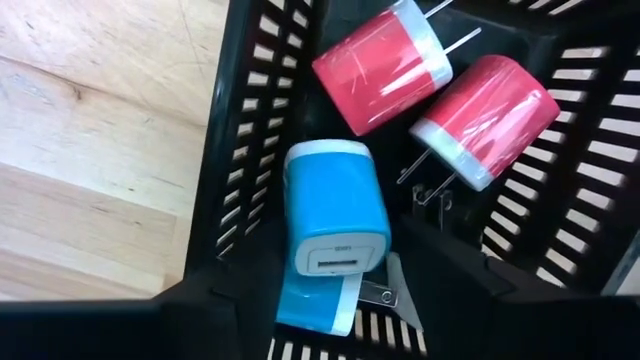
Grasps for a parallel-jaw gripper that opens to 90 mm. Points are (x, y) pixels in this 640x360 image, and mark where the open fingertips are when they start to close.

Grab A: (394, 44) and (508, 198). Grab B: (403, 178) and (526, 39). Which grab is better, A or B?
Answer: B

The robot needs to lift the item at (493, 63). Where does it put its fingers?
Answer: [[394, 184], [547, 44]]

